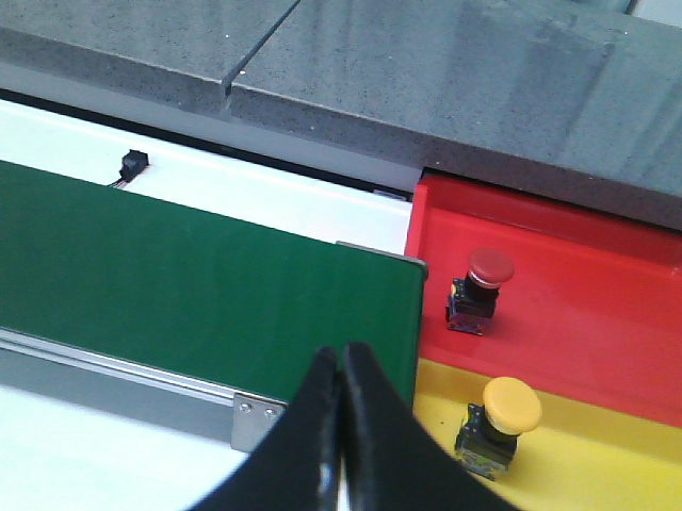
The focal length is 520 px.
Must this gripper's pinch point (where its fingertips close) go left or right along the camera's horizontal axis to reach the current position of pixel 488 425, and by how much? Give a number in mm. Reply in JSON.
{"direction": "right", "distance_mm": 96}

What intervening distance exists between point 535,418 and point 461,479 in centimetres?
29.7

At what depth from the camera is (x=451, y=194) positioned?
0.585m

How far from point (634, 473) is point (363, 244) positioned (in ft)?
0.973

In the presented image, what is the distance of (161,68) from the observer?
1.780 feet

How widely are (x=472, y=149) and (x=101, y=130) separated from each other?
416 millimetres

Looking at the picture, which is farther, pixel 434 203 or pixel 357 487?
pixel 434 203

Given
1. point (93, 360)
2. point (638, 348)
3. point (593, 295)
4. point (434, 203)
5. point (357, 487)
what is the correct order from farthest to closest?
point (434, 203), point (593, 295), point (638, 348), point (93, 360), point (357, 487)

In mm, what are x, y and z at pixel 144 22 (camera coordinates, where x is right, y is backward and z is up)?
(-223, -612, 255)

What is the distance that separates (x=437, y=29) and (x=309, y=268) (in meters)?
0.521

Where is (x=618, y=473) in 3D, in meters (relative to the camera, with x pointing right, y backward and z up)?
(0.209, -0.393, -0.171)

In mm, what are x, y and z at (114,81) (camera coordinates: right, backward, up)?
(-238, -565, 173)

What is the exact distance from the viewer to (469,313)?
45.3 centimetres

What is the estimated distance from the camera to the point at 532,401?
0.339 m

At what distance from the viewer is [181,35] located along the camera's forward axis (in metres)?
0.604

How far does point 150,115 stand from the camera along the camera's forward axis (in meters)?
0.597

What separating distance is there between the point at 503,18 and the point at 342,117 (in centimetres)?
47.8

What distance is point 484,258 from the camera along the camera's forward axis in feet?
1.420

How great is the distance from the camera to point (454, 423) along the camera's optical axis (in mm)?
404

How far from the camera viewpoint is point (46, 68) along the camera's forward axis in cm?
57.2

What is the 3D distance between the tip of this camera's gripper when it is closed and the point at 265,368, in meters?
0.228

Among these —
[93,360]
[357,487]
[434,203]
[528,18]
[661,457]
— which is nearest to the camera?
[357,487]

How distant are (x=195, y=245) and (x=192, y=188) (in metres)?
0.172

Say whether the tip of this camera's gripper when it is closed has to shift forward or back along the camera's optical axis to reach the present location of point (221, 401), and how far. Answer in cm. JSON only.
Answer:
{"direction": "forward", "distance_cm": 21.4}

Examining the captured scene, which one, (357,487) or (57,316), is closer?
(357,487)

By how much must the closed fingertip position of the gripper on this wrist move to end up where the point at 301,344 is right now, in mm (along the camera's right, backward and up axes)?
(-28, -235, -36)

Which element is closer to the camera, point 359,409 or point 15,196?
point 359,409
